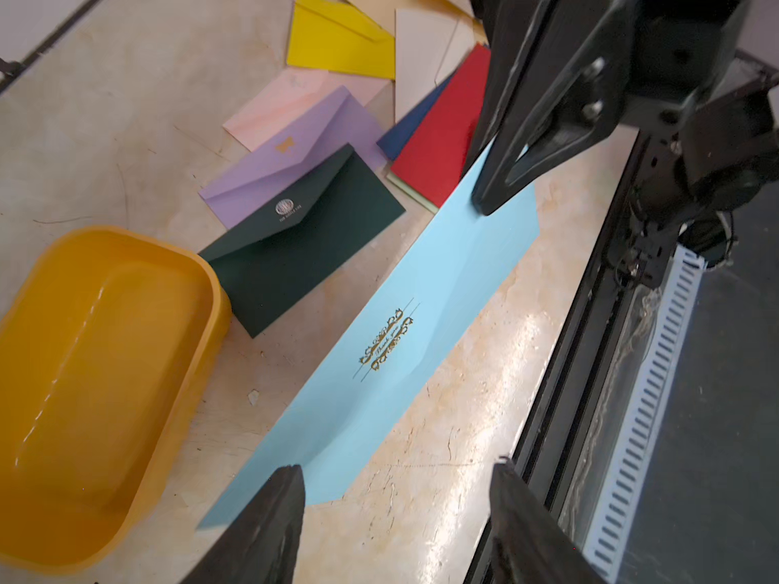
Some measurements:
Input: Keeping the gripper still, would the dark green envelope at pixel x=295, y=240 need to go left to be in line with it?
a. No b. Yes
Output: a. No
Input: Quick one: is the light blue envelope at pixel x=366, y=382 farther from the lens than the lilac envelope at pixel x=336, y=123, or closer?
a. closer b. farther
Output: a. closer
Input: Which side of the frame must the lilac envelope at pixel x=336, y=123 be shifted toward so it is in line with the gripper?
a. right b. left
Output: a. right
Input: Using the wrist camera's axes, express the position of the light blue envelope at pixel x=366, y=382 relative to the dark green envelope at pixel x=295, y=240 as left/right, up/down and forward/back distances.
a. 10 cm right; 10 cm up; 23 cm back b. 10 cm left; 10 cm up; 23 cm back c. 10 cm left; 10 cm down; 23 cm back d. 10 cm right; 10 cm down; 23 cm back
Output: d. 10 cm right; 10 cm down; 23 cm back
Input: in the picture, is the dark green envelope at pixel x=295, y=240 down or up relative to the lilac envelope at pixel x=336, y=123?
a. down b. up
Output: a. down
